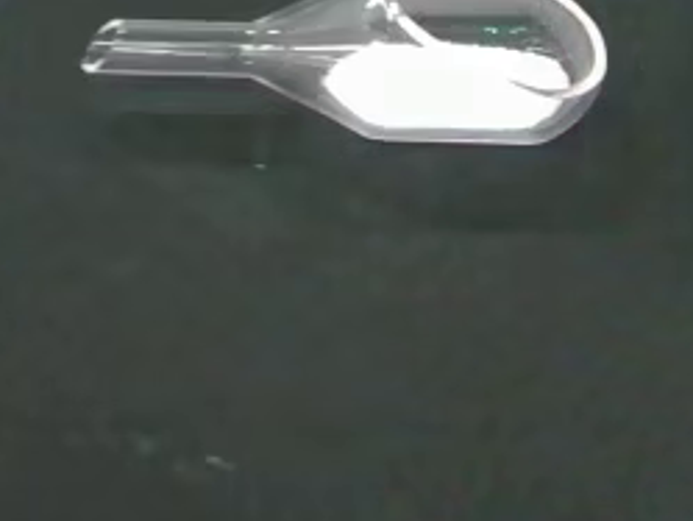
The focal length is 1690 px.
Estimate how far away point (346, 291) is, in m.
0.33
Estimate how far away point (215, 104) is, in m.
0.36
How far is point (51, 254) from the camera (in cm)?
33.9
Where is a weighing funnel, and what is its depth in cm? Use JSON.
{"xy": [429, 68], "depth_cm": 34.2}
